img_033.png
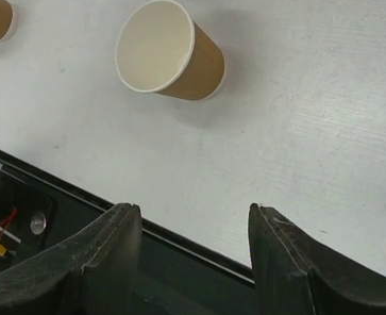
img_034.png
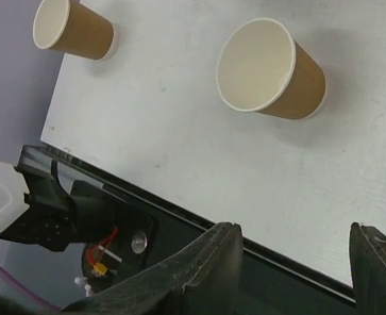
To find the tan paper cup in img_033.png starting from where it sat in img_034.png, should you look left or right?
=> left
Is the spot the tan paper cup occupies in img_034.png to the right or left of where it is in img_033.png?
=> right
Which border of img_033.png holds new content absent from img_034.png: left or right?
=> right
